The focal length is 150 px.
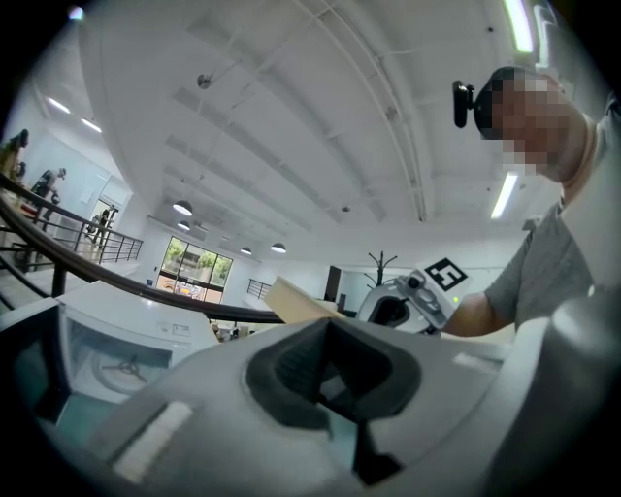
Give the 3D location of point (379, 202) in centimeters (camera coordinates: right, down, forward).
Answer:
(159.9, -114.3, 358.5)

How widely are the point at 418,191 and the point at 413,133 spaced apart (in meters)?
1.35

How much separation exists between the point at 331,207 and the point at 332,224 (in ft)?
3.23

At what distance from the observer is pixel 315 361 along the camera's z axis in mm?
83

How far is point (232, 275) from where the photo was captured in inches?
237.08

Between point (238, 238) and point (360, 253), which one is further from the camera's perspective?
point (238, 238)

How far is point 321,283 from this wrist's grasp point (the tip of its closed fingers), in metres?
5.00

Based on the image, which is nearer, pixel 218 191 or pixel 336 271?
pixel 218 191

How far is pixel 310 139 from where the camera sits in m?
2.40

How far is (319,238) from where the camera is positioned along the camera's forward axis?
525.7cm

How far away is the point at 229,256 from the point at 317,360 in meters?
7.45

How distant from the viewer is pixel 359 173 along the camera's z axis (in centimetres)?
293.3

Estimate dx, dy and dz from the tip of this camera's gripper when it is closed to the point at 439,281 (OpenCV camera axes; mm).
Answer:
(164, -3, 61)

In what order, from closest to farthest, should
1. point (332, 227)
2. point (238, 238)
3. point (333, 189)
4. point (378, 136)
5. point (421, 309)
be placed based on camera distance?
point (421, 309) < point (378, 136) < point (333, 189) < point (332, 227) < point (238, 238)

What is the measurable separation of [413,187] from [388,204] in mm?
1029

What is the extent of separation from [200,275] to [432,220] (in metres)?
8.83

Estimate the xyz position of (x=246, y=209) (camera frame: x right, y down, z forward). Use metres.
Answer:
(-2.534, -1.299, 4.767)

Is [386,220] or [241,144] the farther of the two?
[386,220]

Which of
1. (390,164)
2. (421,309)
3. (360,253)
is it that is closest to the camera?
(421,309)

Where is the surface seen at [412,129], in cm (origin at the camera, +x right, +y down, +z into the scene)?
(131.8, -163.6, 150.9)

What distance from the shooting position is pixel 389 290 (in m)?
0.21

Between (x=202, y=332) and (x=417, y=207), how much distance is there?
4.00 m

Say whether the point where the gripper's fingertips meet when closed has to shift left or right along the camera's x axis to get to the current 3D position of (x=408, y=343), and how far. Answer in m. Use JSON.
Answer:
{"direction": "right", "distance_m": 0.040}

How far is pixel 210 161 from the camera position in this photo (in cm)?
299.4

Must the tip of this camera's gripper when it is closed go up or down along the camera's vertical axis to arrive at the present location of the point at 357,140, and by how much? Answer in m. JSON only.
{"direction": "up", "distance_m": 1.941}

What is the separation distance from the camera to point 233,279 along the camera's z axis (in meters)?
6.00

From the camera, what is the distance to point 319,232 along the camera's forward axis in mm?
5342
